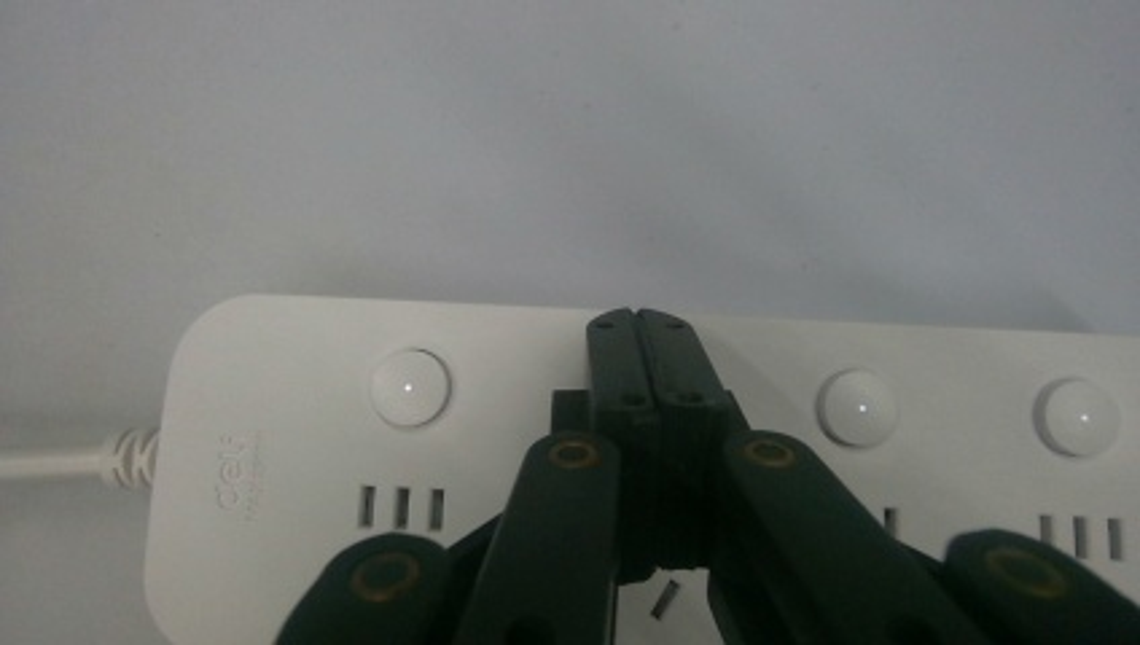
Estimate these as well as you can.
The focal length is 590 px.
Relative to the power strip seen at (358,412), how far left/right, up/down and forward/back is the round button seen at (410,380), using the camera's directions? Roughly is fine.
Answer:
1 cm to the right, then 1 cm up, then 0 cm back.
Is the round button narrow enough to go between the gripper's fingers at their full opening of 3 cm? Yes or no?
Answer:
Yes.
